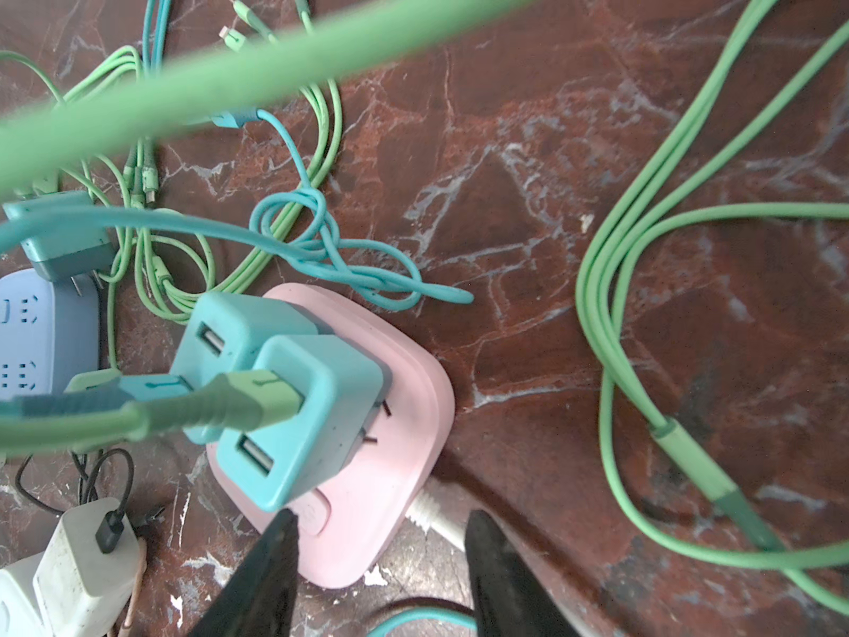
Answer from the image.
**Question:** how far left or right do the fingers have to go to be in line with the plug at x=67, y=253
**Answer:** Left by 193 millimeters

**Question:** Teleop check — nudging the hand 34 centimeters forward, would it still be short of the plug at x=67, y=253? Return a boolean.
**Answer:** False

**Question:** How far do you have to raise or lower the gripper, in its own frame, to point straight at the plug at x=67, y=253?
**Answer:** Up by 21 millimeters

